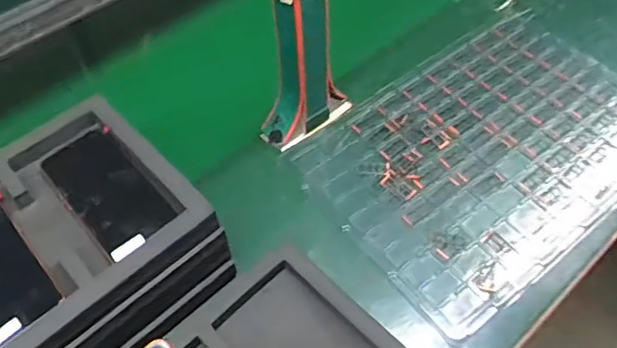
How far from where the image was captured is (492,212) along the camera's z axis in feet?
2.204

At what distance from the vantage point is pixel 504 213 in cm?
67.2

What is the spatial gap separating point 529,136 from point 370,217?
24.2 centimetres

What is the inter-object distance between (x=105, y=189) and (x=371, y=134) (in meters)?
0.342

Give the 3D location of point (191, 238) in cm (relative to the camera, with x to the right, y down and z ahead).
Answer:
(-11.4, 6.2, 55.9)

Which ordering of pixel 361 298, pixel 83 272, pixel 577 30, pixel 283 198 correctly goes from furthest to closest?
pixel 577 30
pixel 283 198
pixel 361 298
pixel 83 272

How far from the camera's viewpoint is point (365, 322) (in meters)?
0.578

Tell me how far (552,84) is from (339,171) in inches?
13.00

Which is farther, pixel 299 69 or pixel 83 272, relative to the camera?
pixel 299 69

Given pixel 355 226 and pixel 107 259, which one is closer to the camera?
pixel 107 259

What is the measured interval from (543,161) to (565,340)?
75.9cm

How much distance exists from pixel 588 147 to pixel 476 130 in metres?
0.138

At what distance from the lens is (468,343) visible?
590mm

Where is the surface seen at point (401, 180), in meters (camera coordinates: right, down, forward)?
(0.114, 0.008, 0.704)

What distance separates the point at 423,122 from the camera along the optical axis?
0.758 meters

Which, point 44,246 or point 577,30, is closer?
point 44,246

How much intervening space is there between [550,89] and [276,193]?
406mm

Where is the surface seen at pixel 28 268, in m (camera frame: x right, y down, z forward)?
(-0.277, 0.093, 0.566)

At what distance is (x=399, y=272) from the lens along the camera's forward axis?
24.85 inches

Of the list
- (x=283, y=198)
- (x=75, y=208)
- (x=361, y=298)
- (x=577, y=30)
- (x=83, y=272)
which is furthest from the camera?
(x=577, y=30)

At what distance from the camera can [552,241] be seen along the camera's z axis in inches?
25.89

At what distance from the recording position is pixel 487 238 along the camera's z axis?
0.656 m

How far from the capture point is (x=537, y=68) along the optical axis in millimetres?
829
